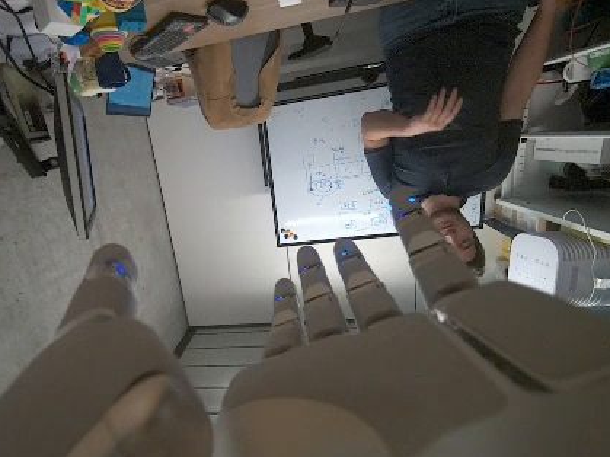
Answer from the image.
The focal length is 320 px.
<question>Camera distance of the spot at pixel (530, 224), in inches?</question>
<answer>The depth is 76 inches.</answer>
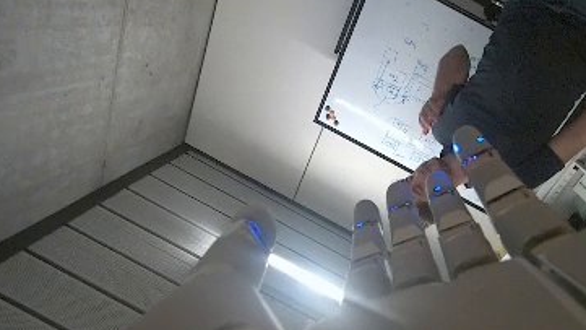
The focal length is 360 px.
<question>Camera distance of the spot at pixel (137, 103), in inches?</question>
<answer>The depth is 77 inches.</answer>
